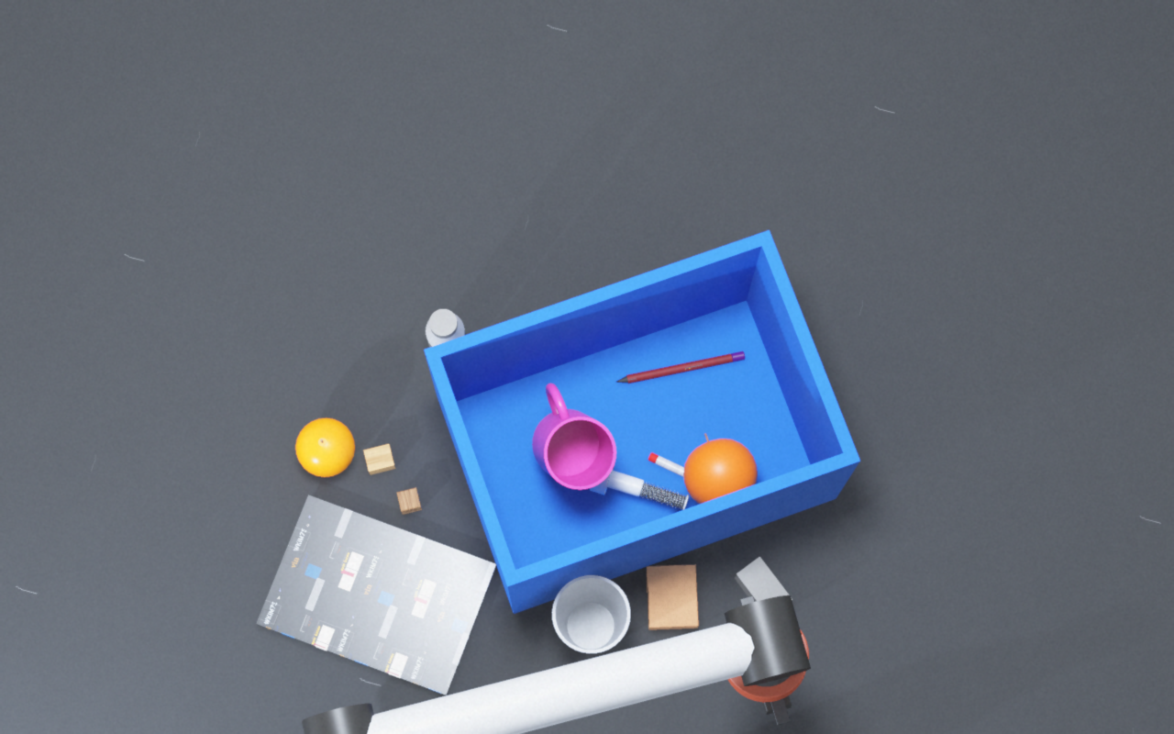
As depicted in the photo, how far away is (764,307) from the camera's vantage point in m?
2.410

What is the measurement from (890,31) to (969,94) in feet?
0.391

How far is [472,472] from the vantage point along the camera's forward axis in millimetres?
2242

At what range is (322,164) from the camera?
2549mm

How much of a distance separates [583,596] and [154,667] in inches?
18.73

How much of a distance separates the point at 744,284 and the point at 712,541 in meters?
0.285

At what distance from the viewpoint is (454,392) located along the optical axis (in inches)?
95.89

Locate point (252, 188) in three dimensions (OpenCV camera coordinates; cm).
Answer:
(-38.5, -20.5, 254.2)

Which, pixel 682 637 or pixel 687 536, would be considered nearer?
pixel 682 637

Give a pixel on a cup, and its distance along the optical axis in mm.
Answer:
[591, 614], 2425 mm

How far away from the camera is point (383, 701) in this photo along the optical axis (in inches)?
94.72

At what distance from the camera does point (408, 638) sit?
7.911 ft

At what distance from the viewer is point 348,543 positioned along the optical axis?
7.989 feet

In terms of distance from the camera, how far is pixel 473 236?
252.9 cm

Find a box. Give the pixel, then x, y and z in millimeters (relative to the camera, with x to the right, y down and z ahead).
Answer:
[672,596], at (94, 251, 2412)

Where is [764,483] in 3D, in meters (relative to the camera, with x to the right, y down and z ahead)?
(0.180, 0.118, 2.240)

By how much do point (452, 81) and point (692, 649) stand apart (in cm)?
85.5

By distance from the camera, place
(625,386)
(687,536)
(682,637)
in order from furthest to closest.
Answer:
(625,386), (687,536), (682,637)

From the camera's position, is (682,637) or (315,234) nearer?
(682,637)
